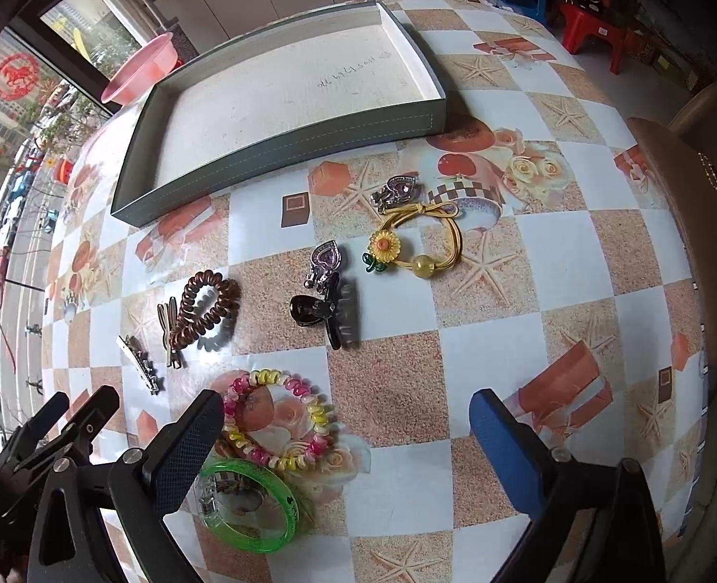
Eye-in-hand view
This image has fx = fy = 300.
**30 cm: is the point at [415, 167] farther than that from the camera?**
nope

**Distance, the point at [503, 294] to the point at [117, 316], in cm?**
31.5 cm

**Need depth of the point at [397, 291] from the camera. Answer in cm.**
17.2 cm

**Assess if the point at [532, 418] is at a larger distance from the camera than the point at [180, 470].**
yep

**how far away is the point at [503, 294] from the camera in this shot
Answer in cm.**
16.1 cm

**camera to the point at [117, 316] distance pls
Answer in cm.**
20.9 cm

